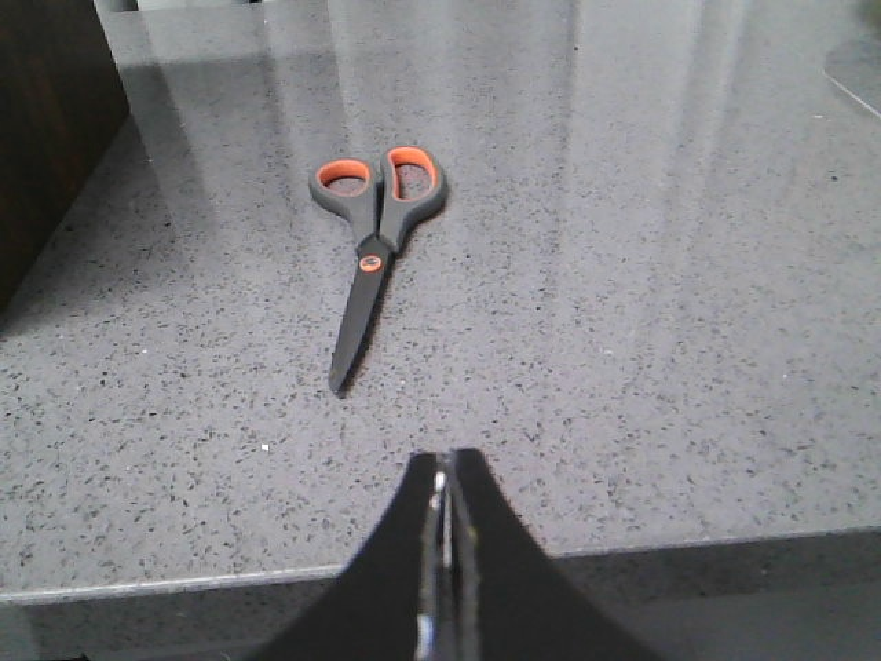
Input: How far is it from the fingertips to the scissors at (x=380, y=216)? In cm, please. Return JSON.
Output: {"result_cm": 26.7}
